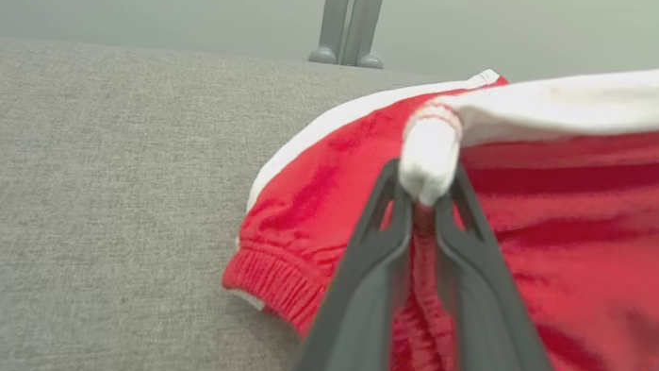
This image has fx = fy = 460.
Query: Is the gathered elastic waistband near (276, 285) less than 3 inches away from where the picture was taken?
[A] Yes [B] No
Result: [B] No
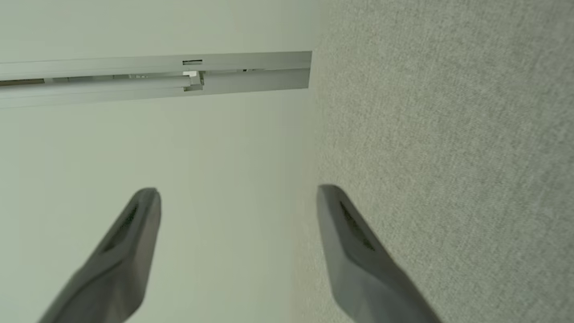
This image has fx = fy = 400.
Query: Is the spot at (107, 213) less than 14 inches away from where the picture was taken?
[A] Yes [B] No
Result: [B] No
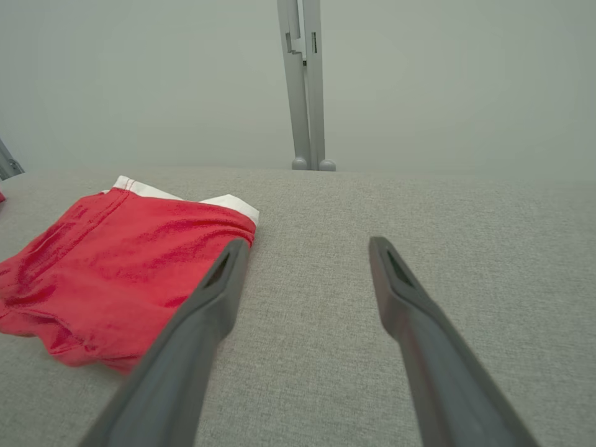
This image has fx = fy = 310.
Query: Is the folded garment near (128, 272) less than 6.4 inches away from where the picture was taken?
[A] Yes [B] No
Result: [B] No
